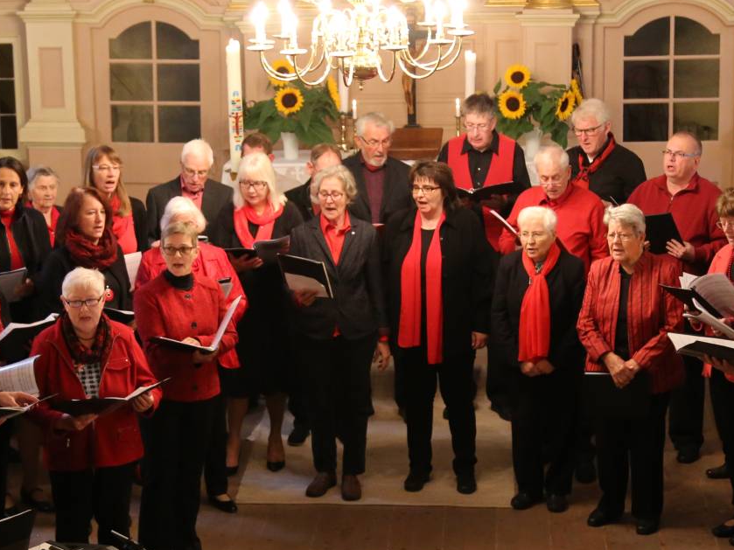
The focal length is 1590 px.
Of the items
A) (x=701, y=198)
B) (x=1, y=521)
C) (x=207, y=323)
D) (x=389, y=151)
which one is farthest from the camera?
(x=389, y=151)

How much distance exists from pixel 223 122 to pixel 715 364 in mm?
5605

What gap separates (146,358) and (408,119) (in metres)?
4.73

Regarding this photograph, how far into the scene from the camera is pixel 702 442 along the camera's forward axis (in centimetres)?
738

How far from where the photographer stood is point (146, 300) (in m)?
6.06

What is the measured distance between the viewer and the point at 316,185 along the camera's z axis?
683 cm

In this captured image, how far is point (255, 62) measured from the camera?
10.3 meters

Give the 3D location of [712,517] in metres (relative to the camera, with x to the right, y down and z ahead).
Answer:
(1.45, 1.02, 6.70)

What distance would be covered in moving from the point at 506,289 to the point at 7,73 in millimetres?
5587

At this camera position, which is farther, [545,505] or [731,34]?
[731,34]

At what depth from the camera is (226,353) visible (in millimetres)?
6481

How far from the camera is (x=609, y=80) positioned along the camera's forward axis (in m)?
10.6

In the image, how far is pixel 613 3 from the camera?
10.4m

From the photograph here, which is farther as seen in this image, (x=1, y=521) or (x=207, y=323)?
(x=207, y=323)

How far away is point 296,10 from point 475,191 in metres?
3.38

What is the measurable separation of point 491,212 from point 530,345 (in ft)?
3.85

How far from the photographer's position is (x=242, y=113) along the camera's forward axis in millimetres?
8886

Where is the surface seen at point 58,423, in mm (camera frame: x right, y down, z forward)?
(-1087, 523, 5555)

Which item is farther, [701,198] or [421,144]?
[421,144]

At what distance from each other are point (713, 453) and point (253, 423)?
2197 millimetres

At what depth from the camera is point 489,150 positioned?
790cm

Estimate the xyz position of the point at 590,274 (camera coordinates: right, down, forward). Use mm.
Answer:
(903, -4, 6444)

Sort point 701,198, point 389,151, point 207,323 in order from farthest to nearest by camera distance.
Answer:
point 389,151 > point 701,198 > point 207,323
